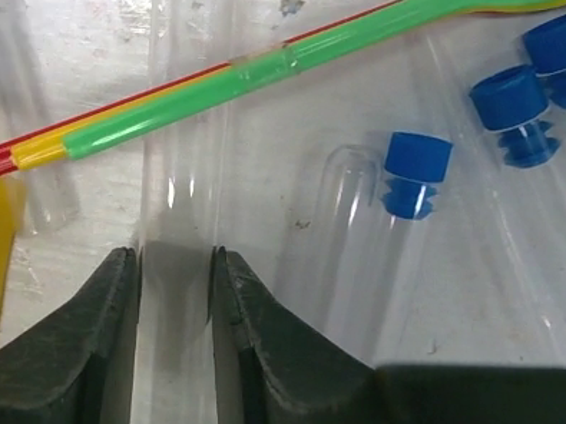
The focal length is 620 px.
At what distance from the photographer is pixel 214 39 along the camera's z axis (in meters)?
0.137

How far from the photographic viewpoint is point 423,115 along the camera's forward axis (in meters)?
0.141

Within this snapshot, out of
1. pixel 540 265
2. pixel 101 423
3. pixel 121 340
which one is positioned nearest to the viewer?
pixel 101 423

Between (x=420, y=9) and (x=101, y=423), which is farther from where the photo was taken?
(x=420, y=9)

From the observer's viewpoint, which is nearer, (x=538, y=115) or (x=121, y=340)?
(x=121, y=340)

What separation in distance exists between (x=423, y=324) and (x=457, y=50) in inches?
2.50

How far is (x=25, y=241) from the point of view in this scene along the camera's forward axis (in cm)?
15.2

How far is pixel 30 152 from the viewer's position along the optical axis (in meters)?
0.118

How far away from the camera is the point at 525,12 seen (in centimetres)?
13.3

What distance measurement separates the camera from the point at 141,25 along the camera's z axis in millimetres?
136

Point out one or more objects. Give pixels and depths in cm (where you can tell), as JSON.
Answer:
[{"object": "clear test tube", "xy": [198, 15]}, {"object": "coloured spatulas", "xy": [387, 22], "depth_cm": 12.6}]

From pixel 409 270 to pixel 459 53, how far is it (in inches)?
1.96

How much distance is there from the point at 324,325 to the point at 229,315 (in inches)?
2.19

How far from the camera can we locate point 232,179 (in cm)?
14.6

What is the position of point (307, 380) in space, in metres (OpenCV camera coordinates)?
(0.003, 0.020, 0.075)

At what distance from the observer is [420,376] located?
36 millimetres

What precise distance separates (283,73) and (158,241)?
0.052 m

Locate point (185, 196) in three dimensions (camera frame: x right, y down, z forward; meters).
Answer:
(-0.023, -0.004, 0.146)
